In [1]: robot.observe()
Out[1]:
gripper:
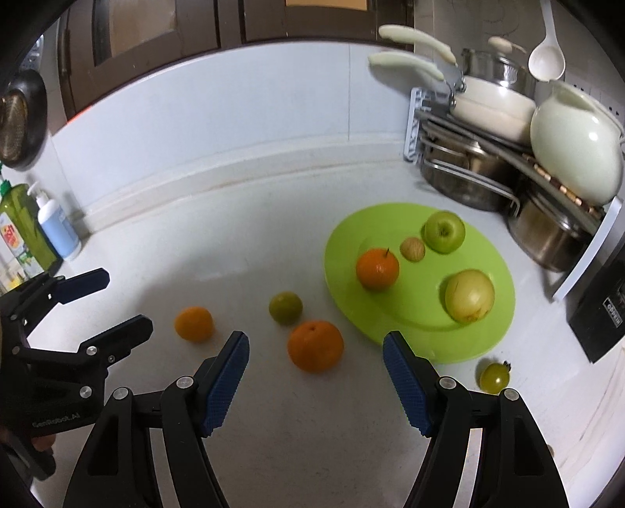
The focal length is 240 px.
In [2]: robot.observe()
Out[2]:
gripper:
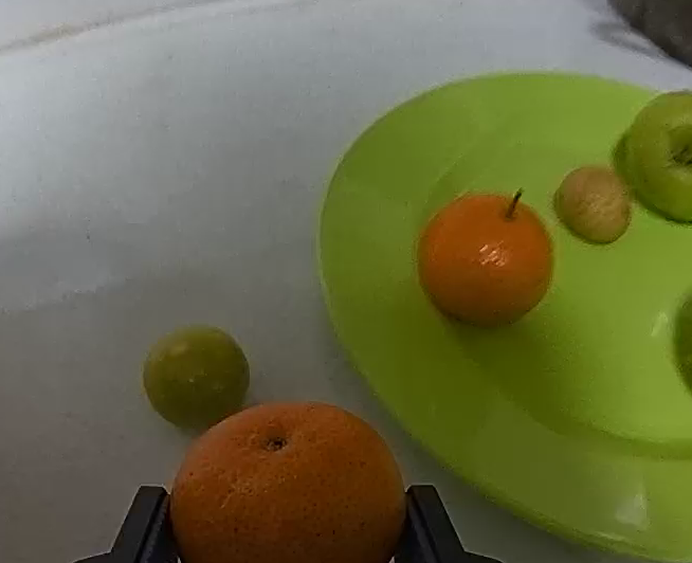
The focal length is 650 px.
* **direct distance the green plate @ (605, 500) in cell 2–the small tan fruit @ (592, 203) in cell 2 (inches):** 4.2
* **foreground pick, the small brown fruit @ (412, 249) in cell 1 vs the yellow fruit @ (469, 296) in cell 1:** yellow fruit
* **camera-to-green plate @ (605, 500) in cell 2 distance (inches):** 5.8
